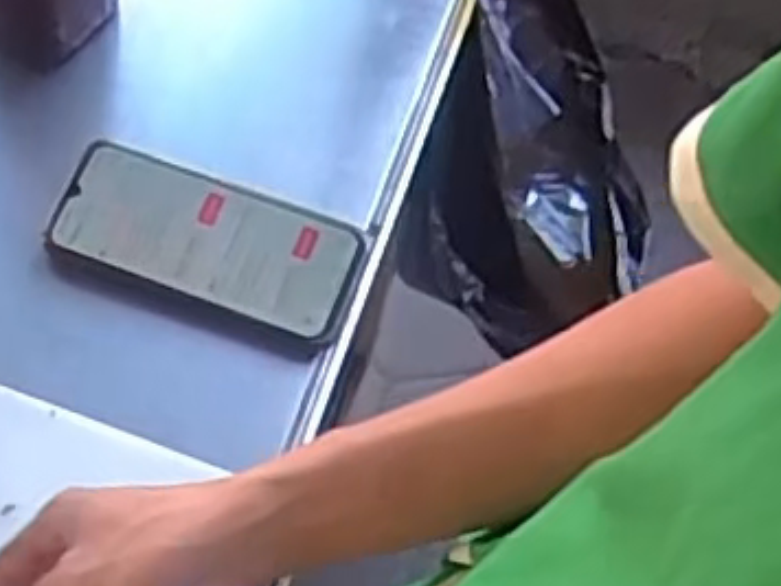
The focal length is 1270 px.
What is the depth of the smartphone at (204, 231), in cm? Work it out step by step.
Edges: (65, 189), (347, 294)
True size across the line of sight ≈ 16.6 cm
Apparent size = √((347 − 65)² + (294 − 189)²) = 301 px
Depth = focal length × true size / apparent size = 1270 × 16.6 / 301 = 70.0 cm
